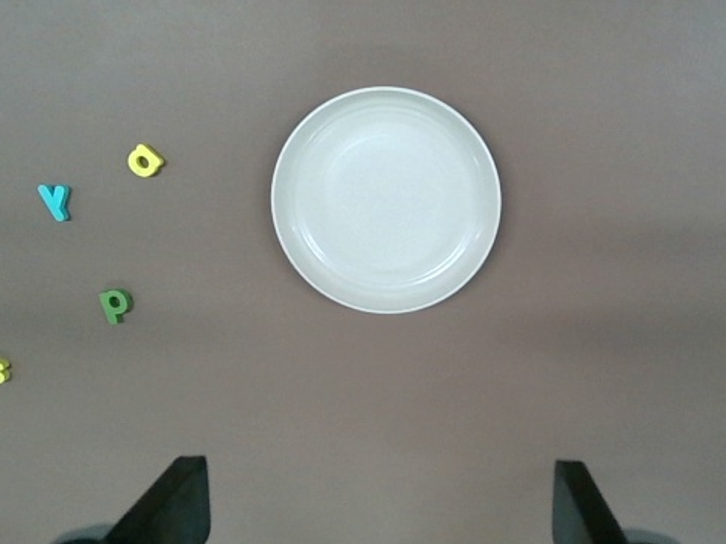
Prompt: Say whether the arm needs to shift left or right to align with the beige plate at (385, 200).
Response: left

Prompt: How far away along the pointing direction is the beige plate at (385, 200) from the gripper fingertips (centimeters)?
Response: 37.2

